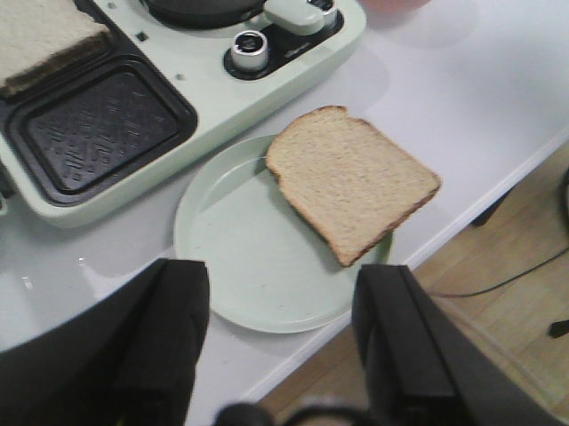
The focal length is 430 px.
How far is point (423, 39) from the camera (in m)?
0.508
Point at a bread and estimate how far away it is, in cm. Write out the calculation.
Location: (344, 177)
Opposite edges: (301, 116), (395, 227)
Apparent span = √((395 - 301)² + (227 - 116)²) = 145 px
Actual span ≈ 13.4 cm
Distance = focal length · actual span / apparent span = 430 · 13.4 / 145 = 39.7 cm
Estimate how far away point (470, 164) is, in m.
0.424
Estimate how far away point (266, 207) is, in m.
0.397
